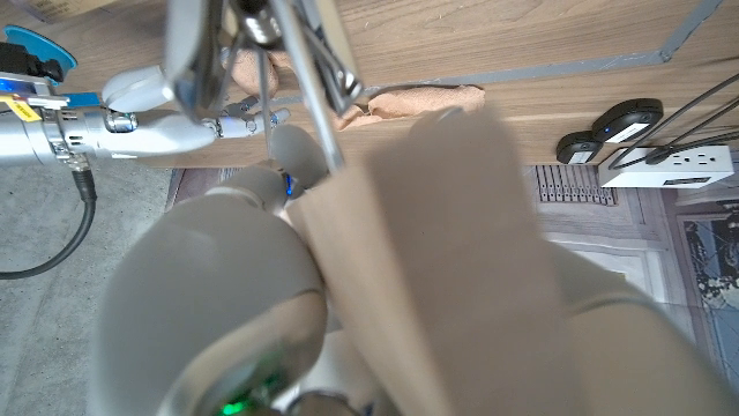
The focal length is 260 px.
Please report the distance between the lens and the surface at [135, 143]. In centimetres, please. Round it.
Approx. 26 centimetres.
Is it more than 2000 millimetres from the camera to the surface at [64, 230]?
No.
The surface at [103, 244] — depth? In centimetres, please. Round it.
Approx. 82 centimetres.
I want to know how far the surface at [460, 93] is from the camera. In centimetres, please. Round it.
Approx. 37 centimetres.
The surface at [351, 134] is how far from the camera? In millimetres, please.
Approx. 535 millimetres.
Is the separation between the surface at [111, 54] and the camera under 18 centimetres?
No.
